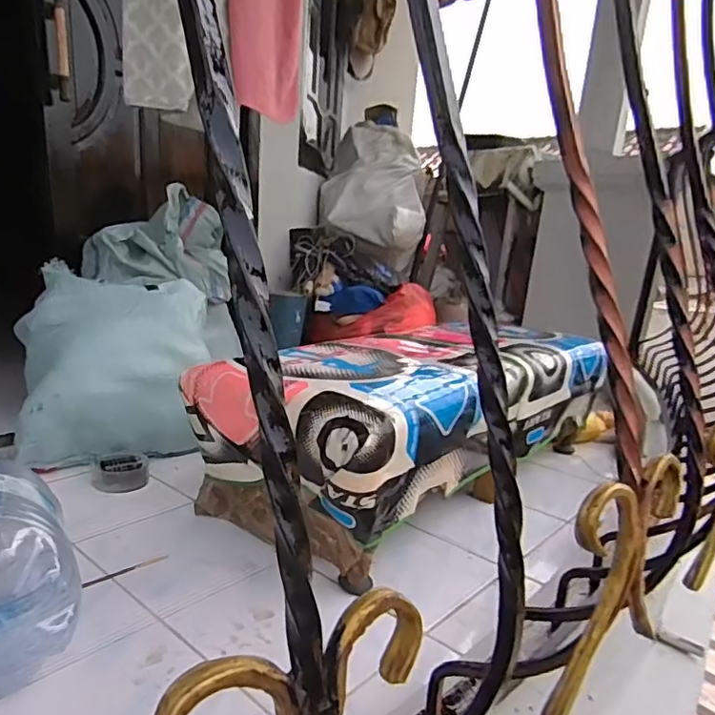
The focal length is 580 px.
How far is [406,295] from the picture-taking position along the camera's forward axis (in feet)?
8.10

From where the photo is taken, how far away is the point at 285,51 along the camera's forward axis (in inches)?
46.79

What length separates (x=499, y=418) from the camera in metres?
0.30

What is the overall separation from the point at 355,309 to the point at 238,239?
7.324ft

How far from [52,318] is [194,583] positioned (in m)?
0.77

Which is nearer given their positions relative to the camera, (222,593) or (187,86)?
(222,593)

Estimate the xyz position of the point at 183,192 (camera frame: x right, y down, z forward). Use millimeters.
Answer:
(-601, -546, 1969)

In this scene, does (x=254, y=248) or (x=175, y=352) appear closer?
(x=254, y=248)

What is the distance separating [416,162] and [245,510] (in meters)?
2.11

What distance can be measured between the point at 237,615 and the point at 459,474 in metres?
0.52

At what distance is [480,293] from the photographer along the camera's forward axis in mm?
300

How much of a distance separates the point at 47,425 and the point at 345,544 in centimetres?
77.7

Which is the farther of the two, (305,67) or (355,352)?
(305,67)

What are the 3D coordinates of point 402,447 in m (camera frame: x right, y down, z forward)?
(0.064, 0.147, 0.921)

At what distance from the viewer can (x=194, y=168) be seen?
2229 millimetres

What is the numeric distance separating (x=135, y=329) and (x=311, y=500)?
74.0 centimetres

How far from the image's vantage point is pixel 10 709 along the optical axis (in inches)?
24.54

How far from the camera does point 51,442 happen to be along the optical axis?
126.1 cm

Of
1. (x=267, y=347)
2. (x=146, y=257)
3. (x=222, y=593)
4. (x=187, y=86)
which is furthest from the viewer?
(x=146, y=257)

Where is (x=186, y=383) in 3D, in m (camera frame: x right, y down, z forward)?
(-0.338, 0.054, 1.088)

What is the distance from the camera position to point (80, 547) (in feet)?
3.25

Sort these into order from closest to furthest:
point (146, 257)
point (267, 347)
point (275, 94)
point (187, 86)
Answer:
point (267, 347), point (187, 86), point (275, 94), point (146, 257)

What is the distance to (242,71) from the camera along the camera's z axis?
1.12 meters
